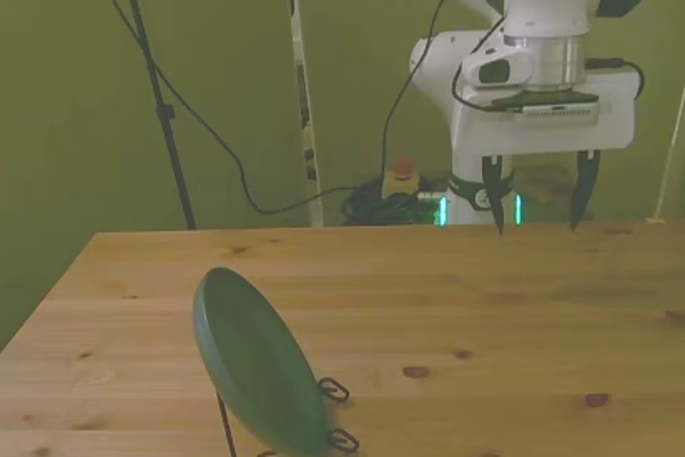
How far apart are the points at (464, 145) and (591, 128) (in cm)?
13.7
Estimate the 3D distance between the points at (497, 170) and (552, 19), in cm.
16.9
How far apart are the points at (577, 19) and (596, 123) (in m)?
0.115
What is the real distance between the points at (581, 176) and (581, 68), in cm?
12.6
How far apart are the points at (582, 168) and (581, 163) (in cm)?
0.6
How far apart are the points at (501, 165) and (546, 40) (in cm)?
14.1
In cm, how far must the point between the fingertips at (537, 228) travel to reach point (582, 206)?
5.7
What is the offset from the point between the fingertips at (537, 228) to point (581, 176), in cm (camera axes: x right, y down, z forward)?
3.9, -5.5, -4.1
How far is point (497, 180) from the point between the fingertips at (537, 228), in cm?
8.5
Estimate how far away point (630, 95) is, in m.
0.681
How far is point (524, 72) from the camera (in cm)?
65.0
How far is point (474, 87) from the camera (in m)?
0.664
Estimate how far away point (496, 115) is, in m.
0.693
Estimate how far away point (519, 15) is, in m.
0.639
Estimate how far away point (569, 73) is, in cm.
64.8
